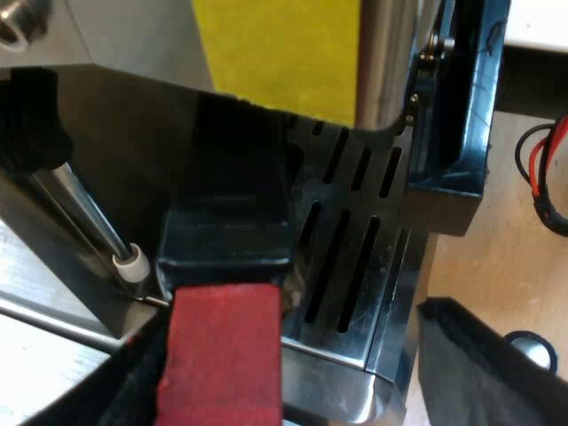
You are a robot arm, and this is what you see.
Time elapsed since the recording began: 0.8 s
**Let me know whether the dark handle near (232, 204) is farther from the camera than 9.6 inches.**
no

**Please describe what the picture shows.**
The picture shows a close view of a metallic machine with a slotted tray, with blurred dark gripper parts in the foreground and a wooden surface to the right.

**i need the depth for the slotted drip tray near (350, 239)
Answer in inches. No need to be exact. Leave out the unit.**
11

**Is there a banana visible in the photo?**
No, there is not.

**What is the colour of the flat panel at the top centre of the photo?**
The panel is yellow.

**Verify: the steam wand near (80, 209) has smaller depth from the camera than the spot near (27, 111).**
no

**Give me the difference in range between the point at (337, 258) and the point at (153, 61), the first being farther. Answer in inches. No need to be exact. Leave out the unit.**
7

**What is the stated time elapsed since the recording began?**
0.8 seconds

